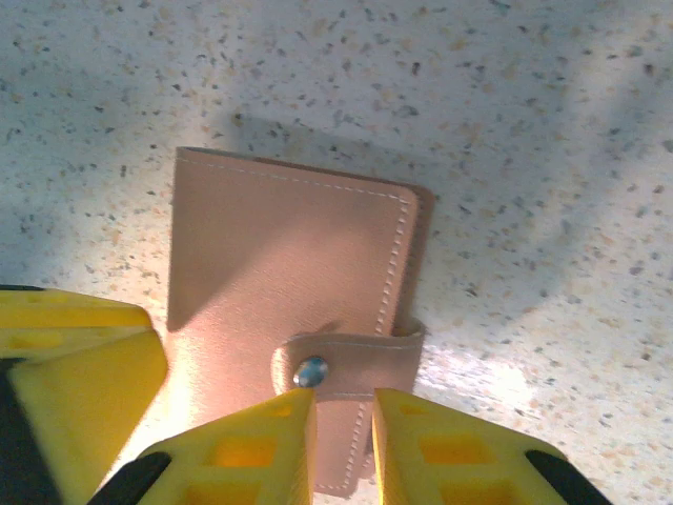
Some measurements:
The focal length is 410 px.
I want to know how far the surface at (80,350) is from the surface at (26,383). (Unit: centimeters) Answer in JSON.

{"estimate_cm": 1.2}

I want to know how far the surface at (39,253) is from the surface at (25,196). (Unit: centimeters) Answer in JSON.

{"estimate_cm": 2.2}

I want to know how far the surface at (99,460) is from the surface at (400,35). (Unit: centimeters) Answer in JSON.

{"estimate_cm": 13.1}

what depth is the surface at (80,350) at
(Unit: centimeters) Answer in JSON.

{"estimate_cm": 8.7}

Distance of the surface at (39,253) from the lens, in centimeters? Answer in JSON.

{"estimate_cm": 15.9}

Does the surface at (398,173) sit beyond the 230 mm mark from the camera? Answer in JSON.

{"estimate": false}

